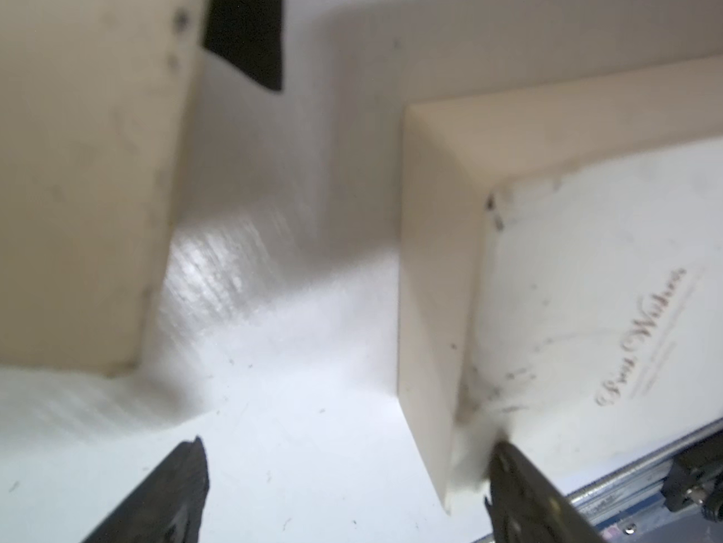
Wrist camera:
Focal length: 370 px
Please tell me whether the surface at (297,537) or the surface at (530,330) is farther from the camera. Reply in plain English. The surface at (297,537) is further away.
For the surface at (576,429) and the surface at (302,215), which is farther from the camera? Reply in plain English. The surface at (576,429) is further away.
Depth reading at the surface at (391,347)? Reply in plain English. 11.2 cm, roughly.
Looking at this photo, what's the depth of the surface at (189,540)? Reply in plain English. Somewhere near 8.9 cm.
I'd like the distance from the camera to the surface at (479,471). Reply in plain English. Close to 9.7 cm.
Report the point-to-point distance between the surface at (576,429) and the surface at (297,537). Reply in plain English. Somewhere around 12.2 cm.
